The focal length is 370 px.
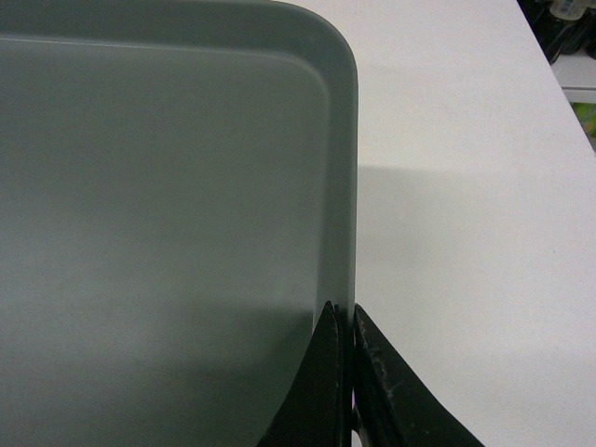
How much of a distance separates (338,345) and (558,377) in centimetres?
16.0

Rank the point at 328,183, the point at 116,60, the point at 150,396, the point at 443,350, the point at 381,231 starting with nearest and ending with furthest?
1. the point at 150,396
2. the point at 328,183
3. the point at 116,60
4. the point at 443,350
5. the point at 381,231

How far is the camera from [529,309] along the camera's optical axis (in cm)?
19.7

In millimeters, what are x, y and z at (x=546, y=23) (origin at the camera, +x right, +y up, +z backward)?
(507, 434, -775)

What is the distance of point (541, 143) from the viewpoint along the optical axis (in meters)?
0.265

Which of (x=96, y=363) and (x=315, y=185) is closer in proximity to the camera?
(x=96, y=363)

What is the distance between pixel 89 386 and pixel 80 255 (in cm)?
3.9

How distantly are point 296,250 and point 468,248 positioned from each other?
14.2 cm

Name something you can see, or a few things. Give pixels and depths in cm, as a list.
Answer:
- desk [466,205]: 23.6 cm

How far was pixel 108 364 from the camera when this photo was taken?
0.335 ft

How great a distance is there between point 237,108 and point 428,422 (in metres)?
0.120

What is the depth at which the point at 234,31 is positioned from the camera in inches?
5.69

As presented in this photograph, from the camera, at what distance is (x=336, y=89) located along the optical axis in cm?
13.7

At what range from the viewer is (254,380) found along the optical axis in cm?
10.2

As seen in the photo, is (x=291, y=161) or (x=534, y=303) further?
(x=534, y=303)

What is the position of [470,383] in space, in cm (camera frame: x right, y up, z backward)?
(8.0, -7.3, -17.7)

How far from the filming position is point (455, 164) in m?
0.255

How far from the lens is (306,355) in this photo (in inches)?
3.09
